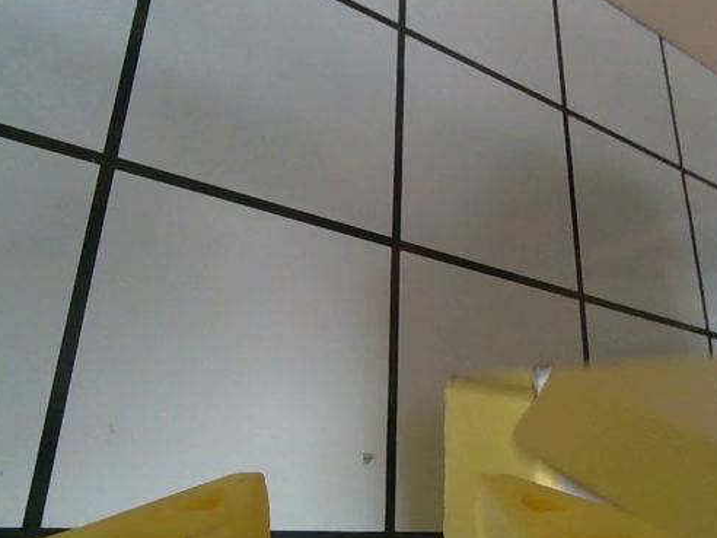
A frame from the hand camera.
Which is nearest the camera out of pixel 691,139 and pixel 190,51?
pixel 190,51
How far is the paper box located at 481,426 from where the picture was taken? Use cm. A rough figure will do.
14
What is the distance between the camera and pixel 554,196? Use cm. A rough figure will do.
27
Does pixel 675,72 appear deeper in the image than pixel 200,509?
Yep
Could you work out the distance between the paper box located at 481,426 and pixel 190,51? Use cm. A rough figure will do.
15
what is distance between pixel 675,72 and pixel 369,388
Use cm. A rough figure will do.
32
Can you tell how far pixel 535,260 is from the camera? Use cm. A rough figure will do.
25
